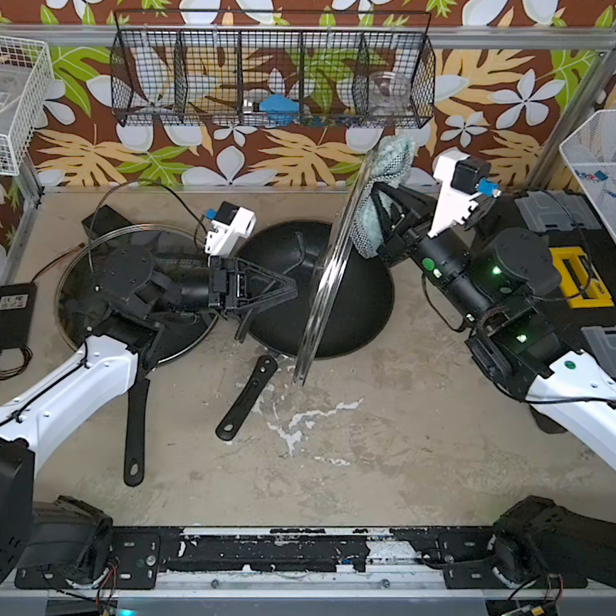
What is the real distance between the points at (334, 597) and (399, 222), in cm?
54.0
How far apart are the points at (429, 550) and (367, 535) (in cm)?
9.0
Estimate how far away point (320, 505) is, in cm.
80.9
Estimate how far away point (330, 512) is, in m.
0.804
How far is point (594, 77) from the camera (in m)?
1.009
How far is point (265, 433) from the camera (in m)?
0.876
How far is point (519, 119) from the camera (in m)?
1.125
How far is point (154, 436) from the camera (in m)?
0.874
